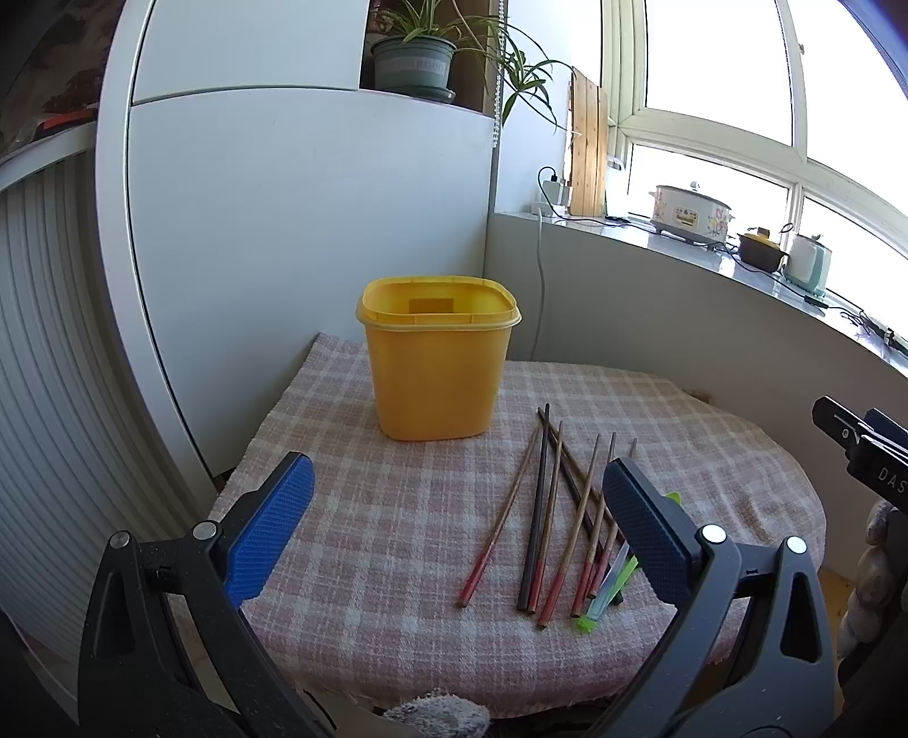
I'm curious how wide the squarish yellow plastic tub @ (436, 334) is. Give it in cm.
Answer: about 11.9 centimetres
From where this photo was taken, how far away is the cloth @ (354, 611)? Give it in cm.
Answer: about 18.7 centimetres
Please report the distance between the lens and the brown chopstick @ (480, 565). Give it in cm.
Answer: about 22.5 centimetres
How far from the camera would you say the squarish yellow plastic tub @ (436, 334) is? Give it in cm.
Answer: about 27.9 centimetres
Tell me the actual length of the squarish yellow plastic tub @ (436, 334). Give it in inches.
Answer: about 6.8 inches
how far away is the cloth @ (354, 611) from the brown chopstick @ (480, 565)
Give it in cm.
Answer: about 9.8 centimetres
